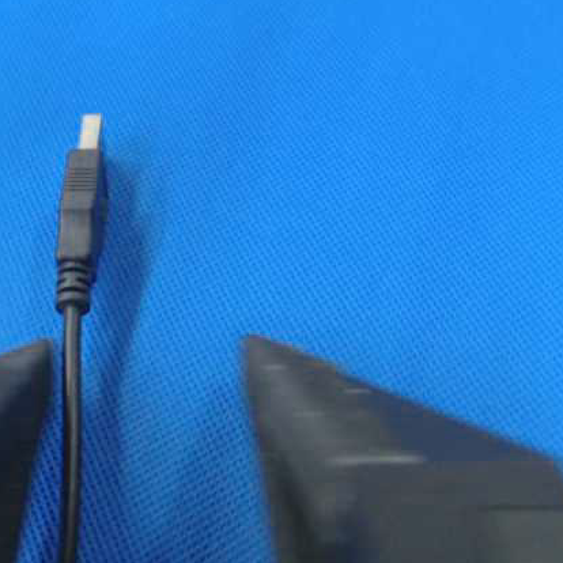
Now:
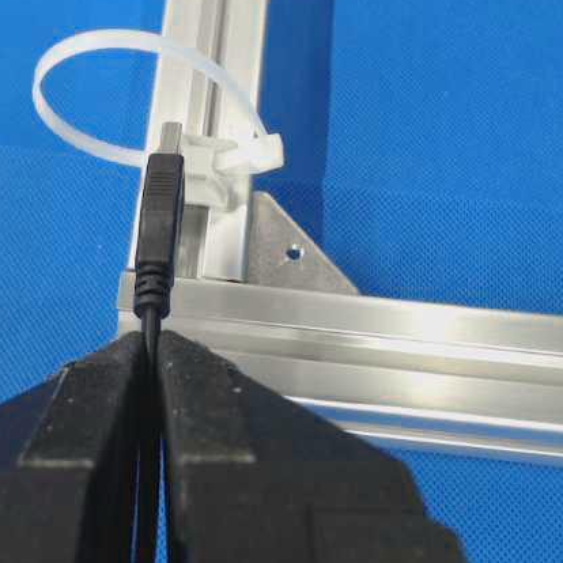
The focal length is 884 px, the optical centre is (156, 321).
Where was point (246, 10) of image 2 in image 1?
out of view
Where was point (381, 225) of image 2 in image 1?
out of view
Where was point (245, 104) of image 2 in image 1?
out of view
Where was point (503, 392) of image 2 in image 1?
out of view
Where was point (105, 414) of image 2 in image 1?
on the gripper
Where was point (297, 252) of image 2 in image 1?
out of view
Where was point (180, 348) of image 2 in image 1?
on the gripper
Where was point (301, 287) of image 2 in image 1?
out of view
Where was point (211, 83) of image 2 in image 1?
out of view
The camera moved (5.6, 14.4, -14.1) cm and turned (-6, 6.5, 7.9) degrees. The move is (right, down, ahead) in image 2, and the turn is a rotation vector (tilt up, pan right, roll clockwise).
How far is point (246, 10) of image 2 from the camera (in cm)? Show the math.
Match in image 1: out of view, so can't triangulate
Depth ~ 25.3 cm
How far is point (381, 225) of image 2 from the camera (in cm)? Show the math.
Match in image 1: out of view, so can't triangulate
Depth ~ 25.5 cm
